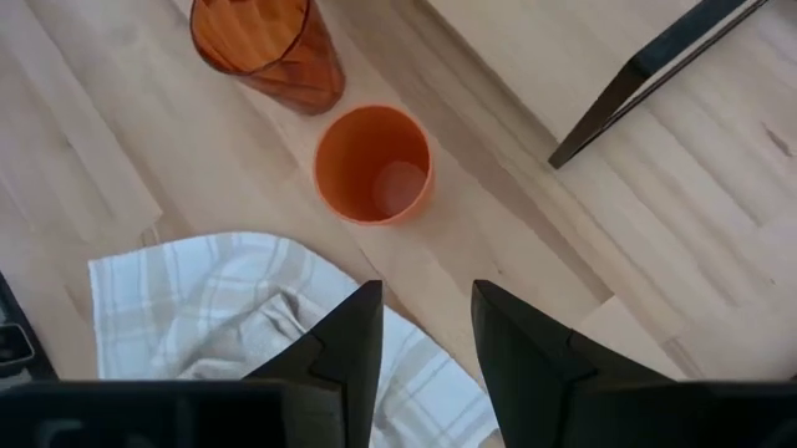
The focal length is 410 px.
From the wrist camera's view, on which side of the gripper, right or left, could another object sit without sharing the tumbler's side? Right
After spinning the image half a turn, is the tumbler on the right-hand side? Yes
